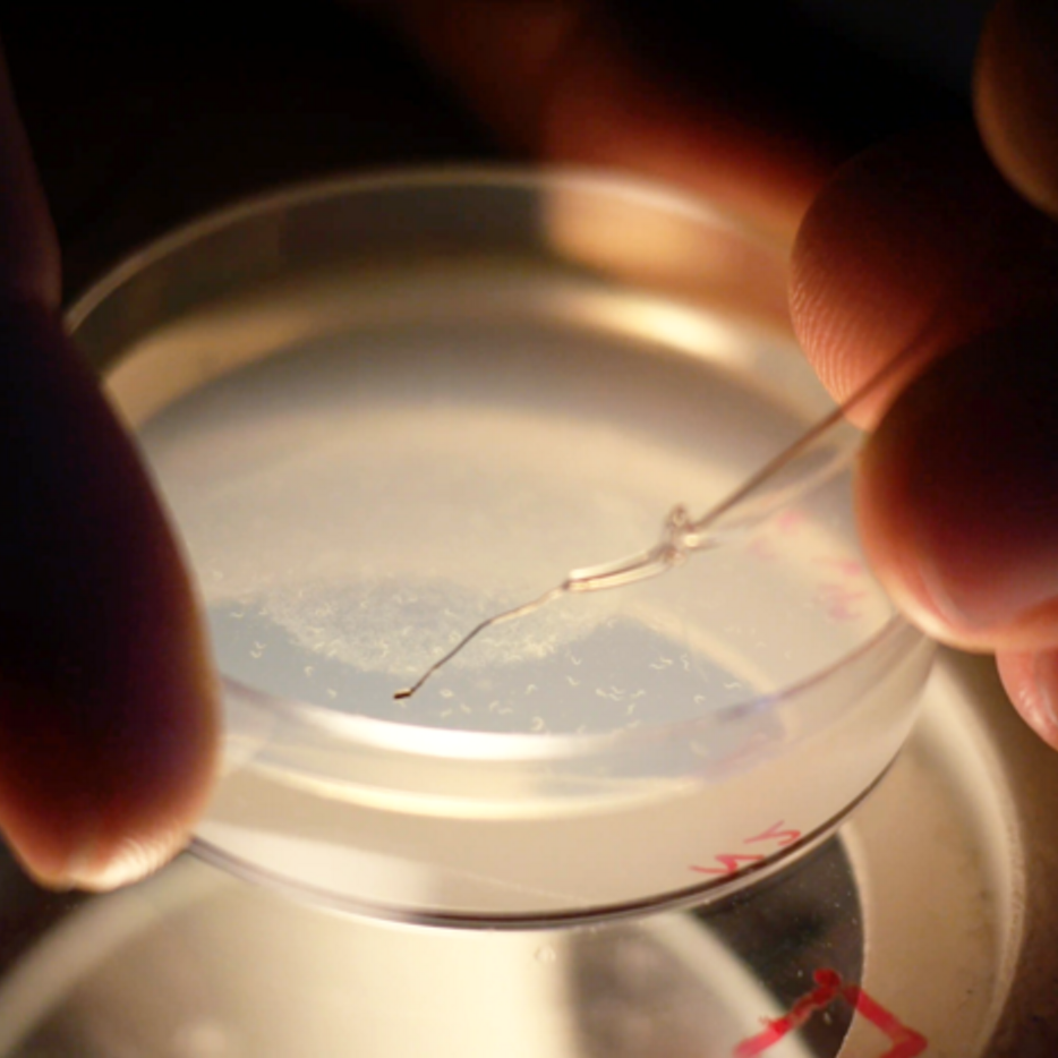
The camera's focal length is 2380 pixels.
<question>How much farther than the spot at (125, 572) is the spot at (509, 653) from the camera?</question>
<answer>2.6 centimetres</answer>
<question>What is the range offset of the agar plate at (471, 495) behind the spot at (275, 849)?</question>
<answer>3.9 centimetres</answer>
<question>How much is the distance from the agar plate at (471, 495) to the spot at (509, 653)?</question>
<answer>2.6 centimetres</answer>
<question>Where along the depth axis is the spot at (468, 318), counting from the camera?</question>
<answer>19.7 centimetres</answer>
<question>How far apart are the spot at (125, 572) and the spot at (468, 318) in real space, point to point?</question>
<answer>7.2 centimetres</answer>
